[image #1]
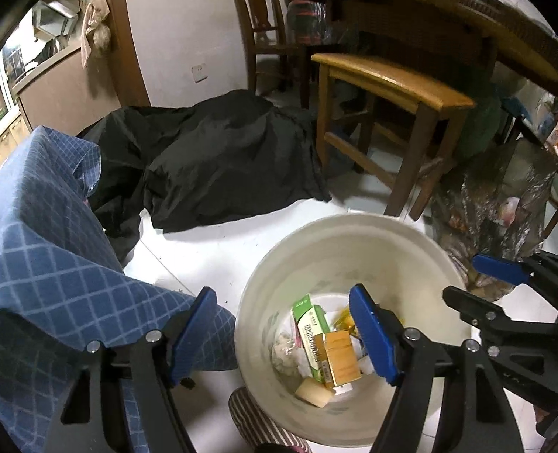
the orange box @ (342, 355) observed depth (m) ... 0.288
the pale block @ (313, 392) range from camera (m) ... 0.259
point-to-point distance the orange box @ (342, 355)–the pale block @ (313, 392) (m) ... 0.072
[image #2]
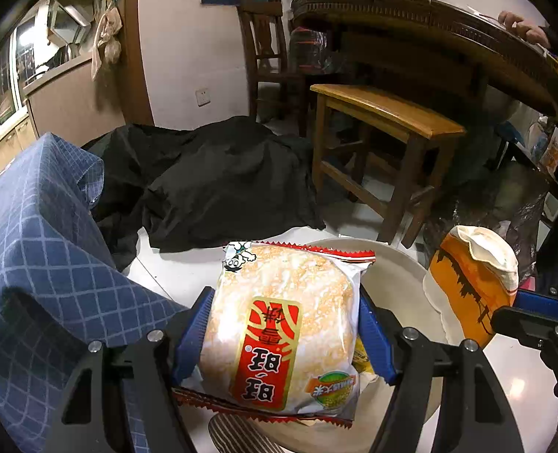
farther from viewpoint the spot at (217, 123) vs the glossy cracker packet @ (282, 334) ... spot at (217, 123)
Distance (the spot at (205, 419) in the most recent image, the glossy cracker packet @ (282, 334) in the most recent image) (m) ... 0.488
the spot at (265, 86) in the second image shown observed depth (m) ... 1.284
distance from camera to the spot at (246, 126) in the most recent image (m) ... 0.999
